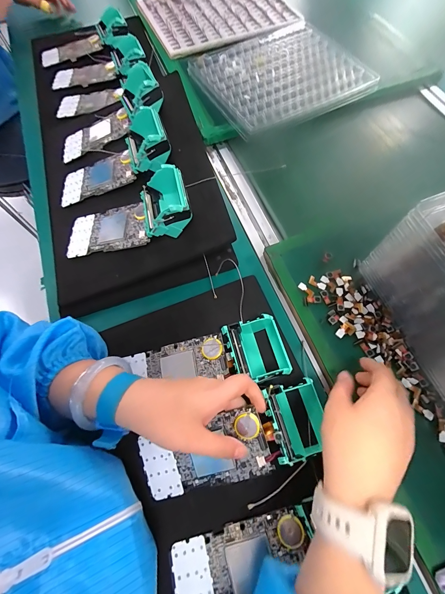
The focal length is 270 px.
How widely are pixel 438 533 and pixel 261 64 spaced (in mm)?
747

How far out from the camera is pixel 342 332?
33.2cm

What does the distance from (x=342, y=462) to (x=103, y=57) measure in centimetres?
83.3

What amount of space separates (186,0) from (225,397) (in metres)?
0.923

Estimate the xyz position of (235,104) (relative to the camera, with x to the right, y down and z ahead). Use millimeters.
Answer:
(23, -340, 473)

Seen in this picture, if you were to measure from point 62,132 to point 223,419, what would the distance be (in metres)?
0.557

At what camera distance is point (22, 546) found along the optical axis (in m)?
0.190

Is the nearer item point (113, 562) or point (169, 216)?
point (113, 562)

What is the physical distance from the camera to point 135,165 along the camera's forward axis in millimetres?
355

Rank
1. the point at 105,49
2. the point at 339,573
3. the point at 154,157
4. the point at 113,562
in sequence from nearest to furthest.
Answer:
the point at 339,573 → the point at 113,562 → the point at 154,157 → the point at 105,49

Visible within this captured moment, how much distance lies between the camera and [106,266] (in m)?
0.360

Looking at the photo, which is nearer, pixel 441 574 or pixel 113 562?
pixel 113 562

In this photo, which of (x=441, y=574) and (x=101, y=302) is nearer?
(x=441, y=574)

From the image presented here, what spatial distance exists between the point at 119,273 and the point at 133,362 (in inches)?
4.46

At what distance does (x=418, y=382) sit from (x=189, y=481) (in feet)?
0.885

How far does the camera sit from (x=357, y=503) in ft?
0.641

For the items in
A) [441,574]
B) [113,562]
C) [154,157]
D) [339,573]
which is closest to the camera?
[339,573]

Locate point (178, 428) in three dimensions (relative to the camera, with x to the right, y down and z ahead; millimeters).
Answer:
(-38, 112, 239)

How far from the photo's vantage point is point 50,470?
207 mm

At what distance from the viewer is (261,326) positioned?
13.59 inches

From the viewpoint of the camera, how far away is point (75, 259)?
14.90 inches

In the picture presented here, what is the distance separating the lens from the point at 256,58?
535mm

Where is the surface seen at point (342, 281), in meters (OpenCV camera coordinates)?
(0.157, -0.022, 0.360)
